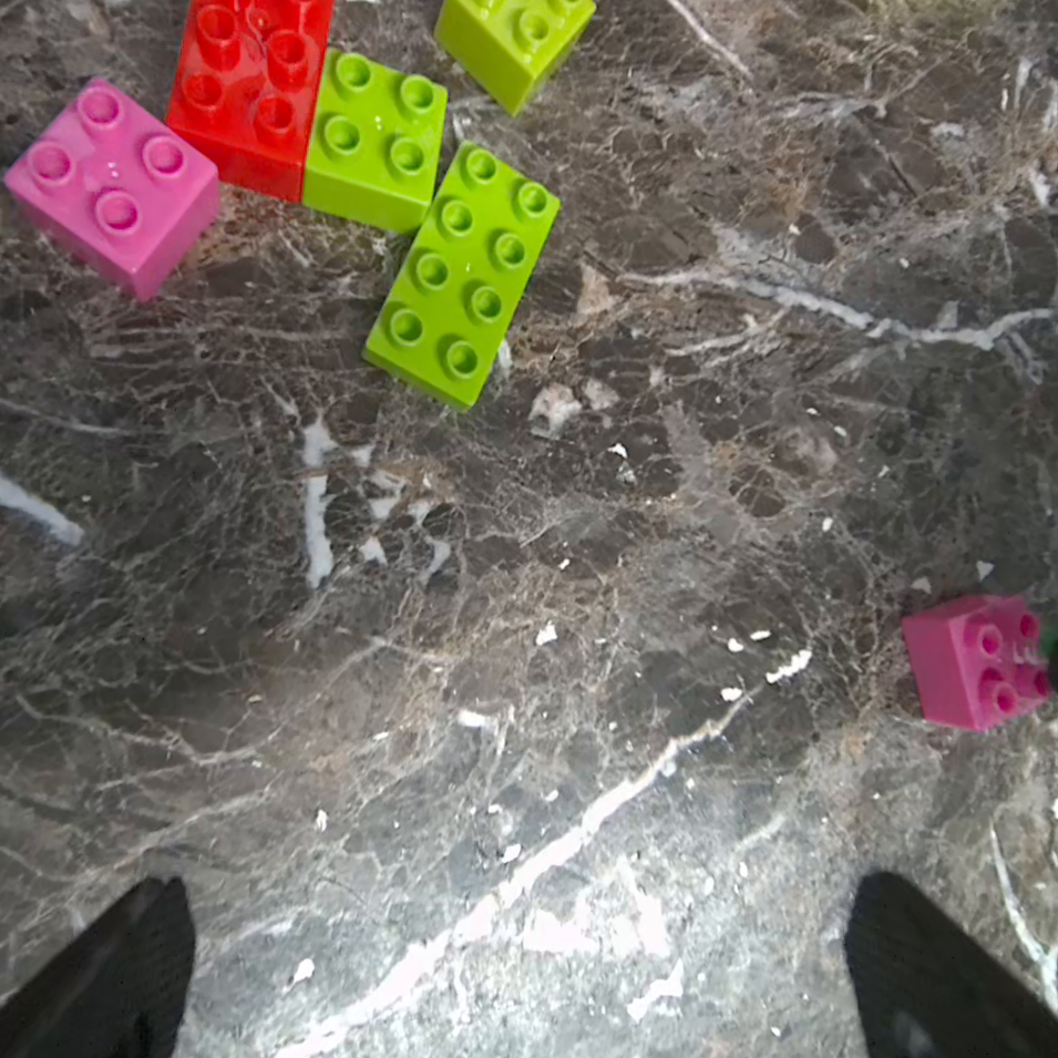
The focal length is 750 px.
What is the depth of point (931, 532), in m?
0.250
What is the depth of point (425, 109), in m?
0.186
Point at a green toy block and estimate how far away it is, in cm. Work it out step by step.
Location: (448, 314)
Edges: (416, 384), (516, 170)
Apparent span = √((516 - 416)² + (384 - 170)²) = 236 px
True span ≈ 6.4 cm
Distance from the camera = focal length × true span / apparent span = 750 × 6.4 / 236 = 20.3 cm
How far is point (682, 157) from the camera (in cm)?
23.8
